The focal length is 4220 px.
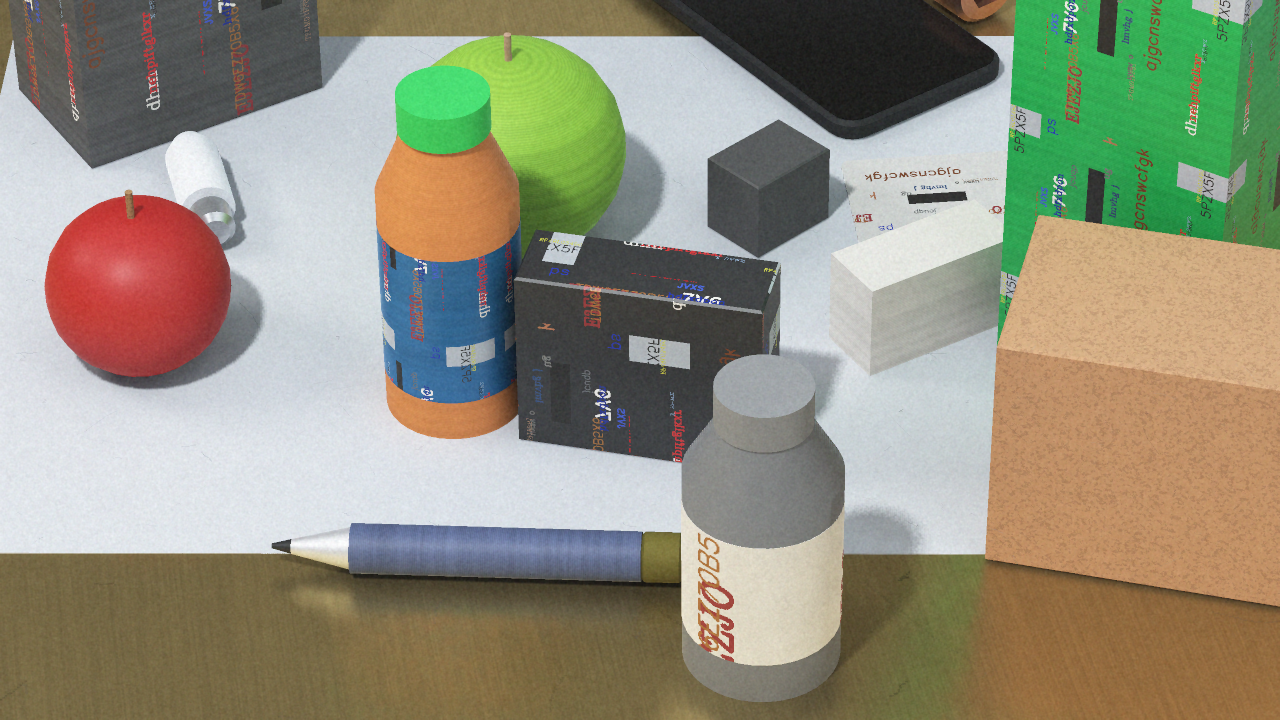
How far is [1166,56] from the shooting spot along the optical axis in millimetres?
1305

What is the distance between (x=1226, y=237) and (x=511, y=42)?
0.260m

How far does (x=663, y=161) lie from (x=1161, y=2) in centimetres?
26.1

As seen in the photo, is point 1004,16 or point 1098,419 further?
point 1004,16

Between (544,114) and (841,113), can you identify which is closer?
(544,114)

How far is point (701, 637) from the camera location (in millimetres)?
1276

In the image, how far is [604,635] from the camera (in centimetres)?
130.6

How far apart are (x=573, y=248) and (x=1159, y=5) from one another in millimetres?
203

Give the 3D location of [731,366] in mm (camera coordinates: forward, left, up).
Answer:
(1244, -27, -2)

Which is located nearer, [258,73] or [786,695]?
[786,695]

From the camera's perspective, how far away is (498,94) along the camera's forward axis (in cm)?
141.4

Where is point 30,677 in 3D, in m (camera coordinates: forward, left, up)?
(1.293, 0.187, -0.097)

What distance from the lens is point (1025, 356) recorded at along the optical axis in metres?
1.278

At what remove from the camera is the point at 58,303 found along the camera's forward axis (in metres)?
1.383

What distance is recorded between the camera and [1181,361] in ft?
4.172

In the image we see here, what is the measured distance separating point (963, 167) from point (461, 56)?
0.624ft

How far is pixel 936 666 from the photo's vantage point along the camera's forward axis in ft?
4.243
